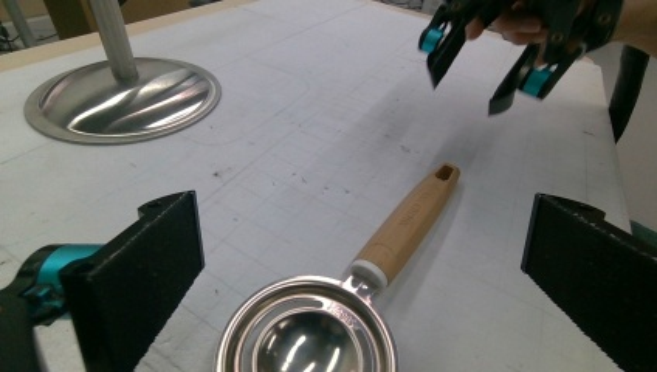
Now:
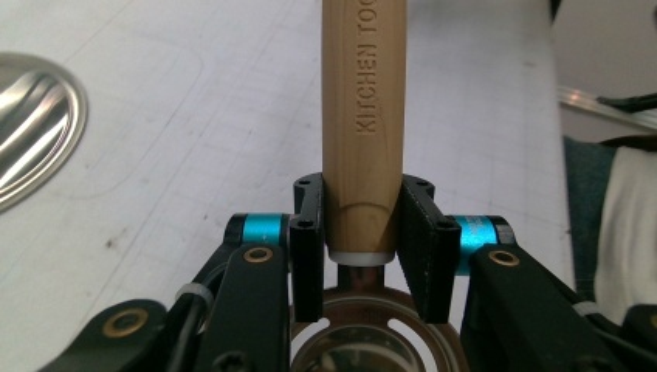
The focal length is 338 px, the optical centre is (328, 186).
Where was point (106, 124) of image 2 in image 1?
[230, 107]
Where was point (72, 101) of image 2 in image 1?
[211, 91]
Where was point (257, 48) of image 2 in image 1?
[352, 86]
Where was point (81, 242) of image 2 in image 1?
[195, 169]
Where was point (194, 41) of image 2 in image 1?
[305, 74]
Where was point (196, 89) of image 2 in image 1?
[301, 99]
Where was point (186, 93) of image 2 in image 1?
[293, 101]
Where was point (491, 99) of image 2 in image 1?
[552, 149]
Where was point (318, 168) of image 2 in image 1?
[392, 164]
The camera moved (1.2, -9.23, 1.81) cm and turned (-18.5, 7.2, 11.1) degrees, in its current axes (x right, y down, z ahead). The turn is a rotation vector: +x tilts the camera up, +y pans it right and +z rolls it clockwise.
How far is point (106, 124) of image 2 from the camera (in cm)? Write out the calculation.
In image 1: (230, 107)
Lens distortion: small
With the camera's turn undone = (230, 107) rotated by (18.5, -7.2, -11.1) degrees = (136, 1)
Parallax in y = 1 - 124 = -123 px
Pixels from centre = 1 - 186 = -185 px
Depth = (focal length · move down - pixels from centre · move ahead) / parallax = (338 · (-9.23) - (-185) · 1.81) / (-123) = (-3119.74 - (-334.85)) / (-123) = -2784.89 / (-123) = 22.6 cm
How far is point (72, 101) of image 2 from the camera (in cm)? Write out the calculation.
In image 1: (211, 91)
Lens distortion: small
With the camera's turn undone = (211, 91) rotated by (18.5, -7.2, -11.1) degrees = (106, -17)
Parallax in y = -17 - 101 = -118 px
Pixels from centre = -17 - 186 = -203 px
Depth = (focal length · move down - pixels from centre · move ahead) / parallax = (338 · (-9.23) - (-203) · 1.81) / (-118) = (-3119.74 - (-367.43)) / (-118) = -2752.31 / (-118) = 23.3 cm
